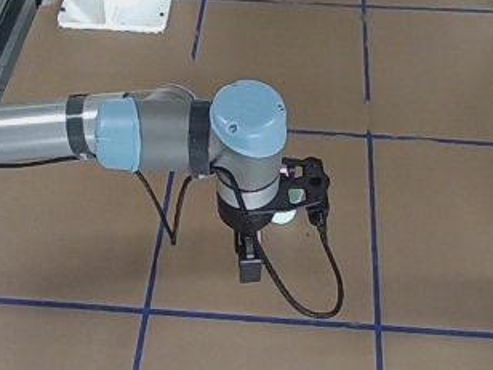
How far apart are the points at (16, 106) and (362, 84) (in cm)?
80.1
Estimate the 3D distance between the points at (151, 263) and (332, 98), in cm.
52.8
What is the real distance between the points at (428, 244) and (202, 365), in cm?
46.2
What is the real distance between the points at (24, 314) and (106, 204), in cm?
24.4
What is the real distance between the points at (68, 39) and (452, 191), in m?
0.929
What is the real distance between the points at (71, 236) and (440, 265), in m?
0.683
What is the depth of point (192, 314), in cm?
101.9
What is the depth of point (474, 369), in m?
0.967
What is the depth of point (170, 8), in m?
1.449
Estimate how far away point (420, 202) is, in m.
1.150
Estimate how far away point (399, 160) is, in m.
1.205
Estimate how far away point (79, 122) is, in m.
0.712
